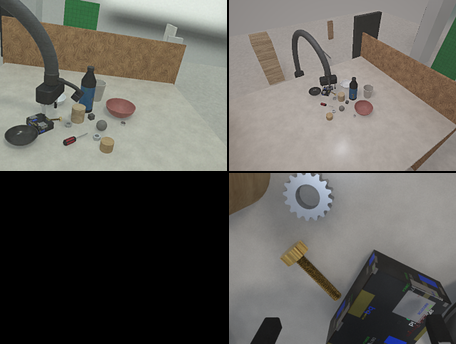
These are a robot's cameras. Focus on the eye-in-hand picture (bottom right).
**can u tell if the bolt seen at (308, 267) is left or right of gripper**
Relative to my fingers, the bolt seen at (308, 267) is on my left.

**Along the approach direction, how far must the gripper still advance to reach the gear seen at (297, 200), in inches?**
Measured along the approach axis, the fingertips are short of the gear seen at (297, 200) by 1.8 in.

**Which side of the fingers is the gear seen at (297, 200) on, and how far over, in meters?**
Seen from the wrist camera, the gear seen at (297, 200) is offset from the fingertips by 0.036 m left.

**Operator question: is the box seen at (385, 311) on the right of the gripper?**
Yes

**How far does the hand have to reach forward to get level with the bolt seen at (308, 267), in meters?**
The fingertips would draw even with the bolt seen at (308, 267) after a forward move of 0.038 m.

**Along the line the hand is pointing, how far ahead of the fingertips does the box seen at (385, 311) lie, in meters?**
The box seen at (385, 311) lies ahead of the gripper tips, along the gripper axis, by 0.021 m.

